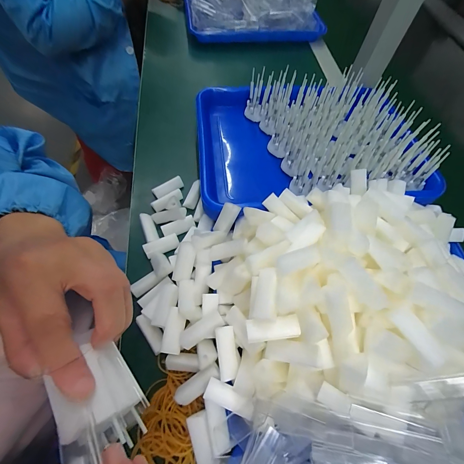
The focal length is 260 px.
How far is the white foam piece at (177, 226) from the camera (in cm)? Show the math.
Edge pixels: (162, 233), (194, 221)
True size ~ 4.7 cm
Size in the image = sqrt((194 - 162)**2 + (233 - 221)**2) = 34 px
Depth = focal length * true size / size in the image = 260 * 4.7 / 34 = 35.9 cm
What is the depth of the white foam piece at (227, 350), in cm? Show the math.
Edge pixels: (225, 326), (231, 380)
True size ~ 5.2 cm
Size in the image = sqrt((231 - 225)**2 + (380 - 326)**2) = 54 px
Depth = focal length * true size / size in the image = 260 * 5.2 / 54 = 25.0 cm
